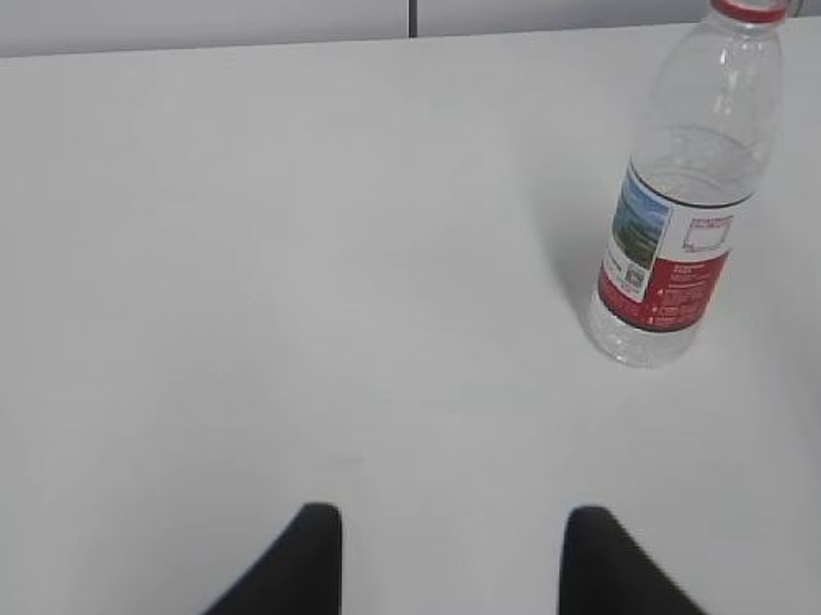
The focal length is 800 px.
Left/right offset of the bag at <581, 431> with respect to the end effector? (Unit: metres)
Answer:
Not in frame
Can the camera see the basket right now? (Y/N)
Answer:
N
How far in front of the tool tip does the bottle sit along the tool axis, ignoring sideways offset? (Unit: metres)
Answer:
0.261 m
